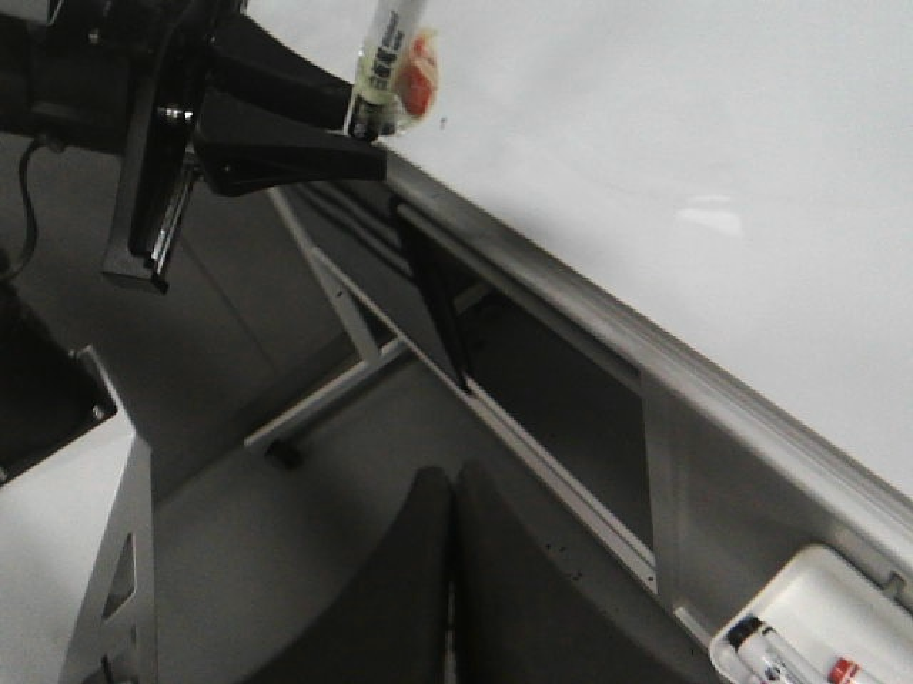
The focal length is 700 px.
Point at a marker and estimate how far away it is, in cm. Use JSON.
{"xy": [388, 42], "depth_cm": 22.9}
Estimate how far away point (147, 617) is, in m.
0.495
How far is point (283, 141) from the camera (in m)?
0.256
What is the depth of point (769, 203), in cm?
25.4
